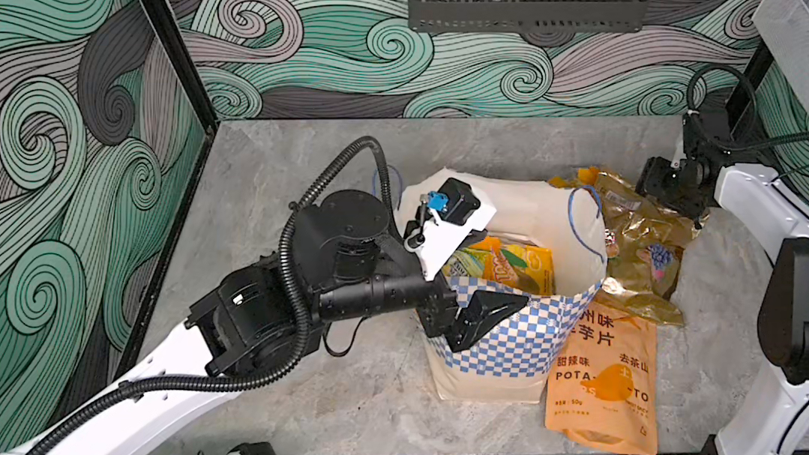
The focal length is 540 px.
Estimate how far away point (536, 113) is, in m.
1.266
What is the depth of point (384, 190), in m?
0.559
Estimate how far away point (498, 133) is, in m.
1.242
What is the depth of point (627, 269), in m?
0.919
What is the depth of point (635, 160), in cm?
117.9
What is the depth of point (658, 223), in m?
0.950
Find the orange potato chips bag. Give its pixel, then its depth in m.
(607, 353), 0.866 m
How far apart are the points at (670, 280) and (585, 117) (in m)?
0.464
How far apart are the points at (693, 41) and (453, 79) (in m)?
0.514
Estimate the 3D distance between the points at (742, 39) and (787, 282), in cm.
77.9
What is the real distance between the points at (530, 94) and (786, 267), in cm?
78.5
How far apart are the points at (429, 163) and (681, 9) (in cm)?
59.5
